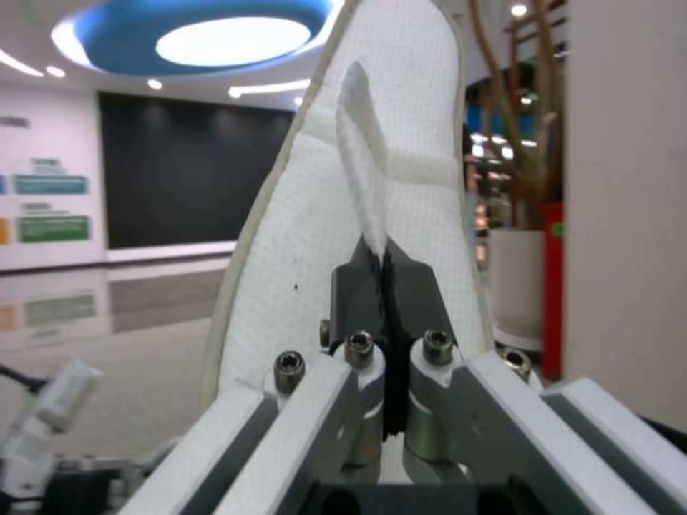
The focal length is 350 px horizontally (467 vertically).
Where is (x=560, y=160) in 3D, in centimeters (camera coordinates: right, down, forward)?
(97.7, -33.0, 152.7)

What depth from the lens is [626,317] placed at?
3.520 ft

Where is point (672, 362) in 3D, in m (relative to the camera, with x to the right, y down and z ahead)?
(0.953, 0.226, 0.981)

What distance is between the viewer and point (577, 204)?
118.9 centimetres

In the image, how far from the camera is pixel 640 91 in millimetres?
1020

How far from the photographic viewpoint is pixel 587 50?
3.745 feet

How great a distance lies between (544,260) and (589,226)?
1.038ft

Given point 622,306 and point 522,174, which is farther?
point 522,174

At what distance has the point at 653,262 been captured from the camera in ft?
3.307

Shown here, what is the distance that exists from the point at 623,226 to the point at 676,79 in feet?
1.072

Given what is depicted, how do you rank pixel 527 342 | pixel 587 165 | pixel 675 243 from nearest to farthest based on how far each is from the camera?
pixel 675 243
pixel 587 165
pixel 527 342

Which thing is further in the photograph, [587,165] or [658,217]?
[587,165]

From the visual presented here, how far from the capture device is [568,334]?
47.98 inches

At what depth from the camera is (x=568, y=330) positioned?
122.7cm

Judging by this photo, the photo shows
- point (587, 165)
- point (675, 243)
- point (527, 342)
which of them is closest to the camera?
point (675, 243)

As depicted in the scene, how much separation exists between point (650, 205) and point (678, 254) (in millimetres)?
127

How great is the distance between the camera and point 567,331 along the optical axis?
4.014 ft

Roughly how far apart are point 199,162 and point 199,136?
0.306 m

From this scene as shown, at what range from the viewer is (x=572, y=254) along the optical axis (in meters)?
1.213

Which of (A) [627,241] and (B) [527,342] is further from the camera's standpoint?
(B) [527,342]

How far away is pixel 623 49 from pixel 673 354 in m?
0.703

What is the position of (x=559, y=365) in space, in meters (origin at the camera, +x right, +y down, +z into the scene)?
(0.873, 0.327, 1.373)

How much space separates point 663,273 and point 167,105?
5880 millimetres
